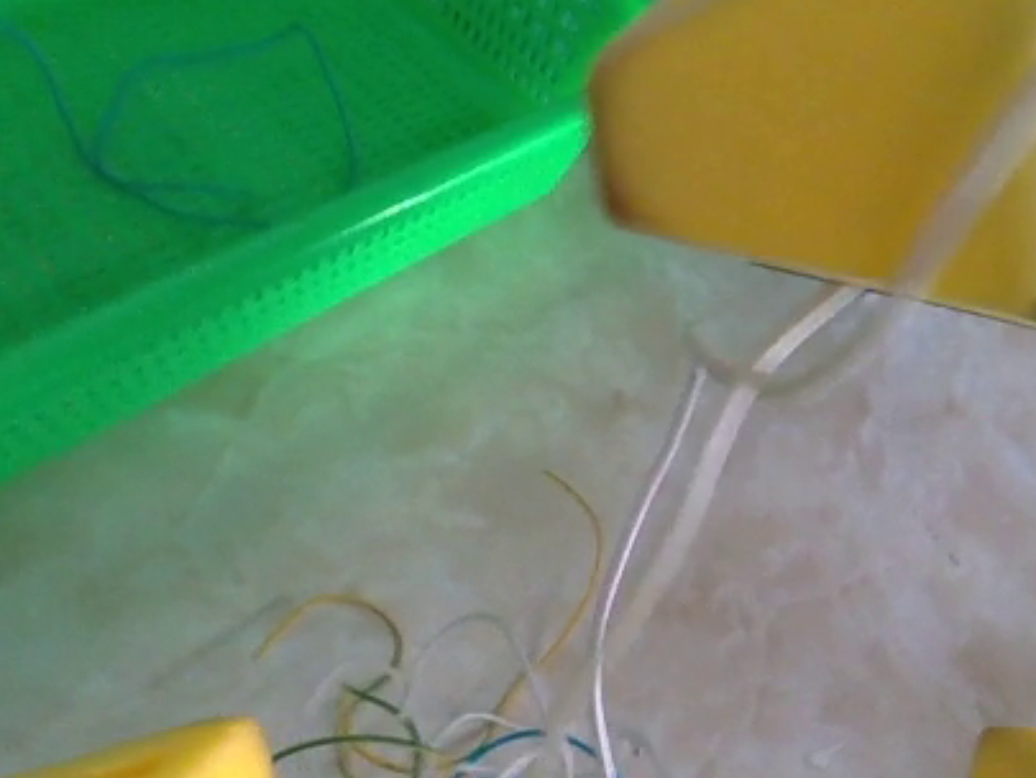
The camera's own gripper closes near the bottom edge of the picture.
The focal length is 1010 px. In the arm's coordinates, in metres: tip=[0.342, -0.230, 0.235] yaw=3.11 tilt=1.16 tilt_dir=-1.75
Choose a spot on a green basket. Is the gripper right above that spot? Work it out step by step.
Green basket: at (177, 60)
Where the gripper would land: below the image
Offset right in the image: about -0.132 m
Offset up in the image: about 0.351 m
Image right, in the arm's axes = (cos(yaw), sin(yaw)) = (cos(3.11), sin(3.11)) = (-1.000, 0.032)
Image up, in the arm's axes = (-sin(yaw), cos(yaw)) = (-0.032, -1.000)
Move = offset right * image right + offset up * image up = -0.132 * (-1.000, 0.032) + 0.351 * (-0.032, -1.000) = (0.121, -0.355) m
New position = tip + move = (0.342, -0.230) + (0.121, -0.355) = (0.463, -0.585) m
Length of the move = sqrt(0.121^2 + (-0.355)^2) = 0.375 m
Lined up (within 0.02 m)? 0.375 >= 0.02, so no
